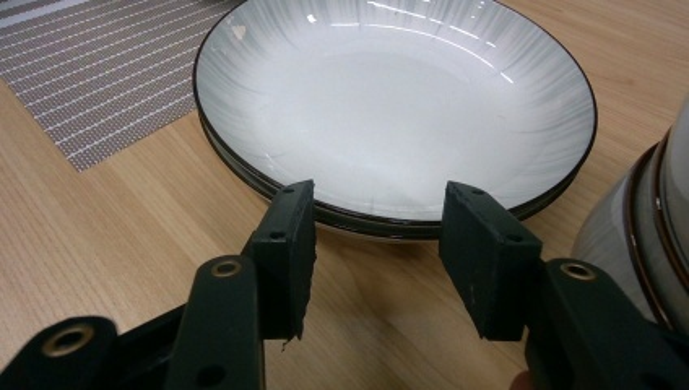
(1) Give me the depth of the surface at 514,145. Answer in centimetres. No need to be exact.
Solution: About 16 cm.
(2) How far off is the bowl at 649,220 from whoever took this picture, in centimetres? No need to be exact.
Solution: I'd estimate 8 cm.
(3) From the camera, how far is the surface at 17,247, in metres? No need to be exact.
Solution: Approximately 0.14 m.
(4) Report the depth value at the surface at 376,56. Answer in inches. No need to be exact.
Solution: The surface at 376,56 sits about 8 in away.
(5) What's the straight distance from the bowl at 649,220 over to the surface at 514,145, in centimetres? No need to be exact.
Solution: Just about 9 cm.
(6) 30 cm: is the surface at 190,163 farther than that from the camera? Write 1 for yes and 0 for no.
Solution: 0
